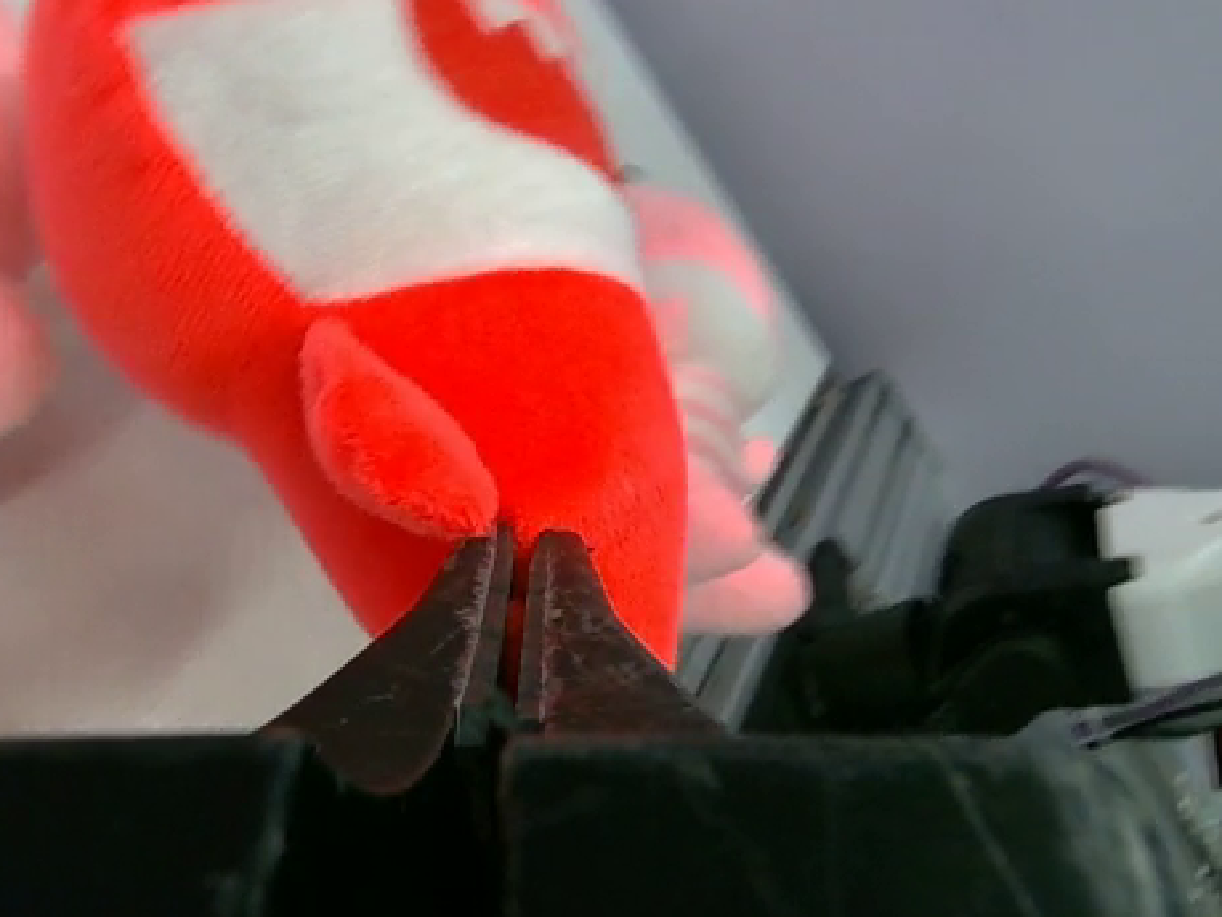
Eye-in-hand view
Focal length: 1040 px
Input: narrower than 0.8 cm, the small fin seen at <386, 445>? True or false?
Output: False.
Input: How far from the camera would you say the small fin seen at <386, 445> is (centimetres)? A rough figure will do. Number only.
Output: 14
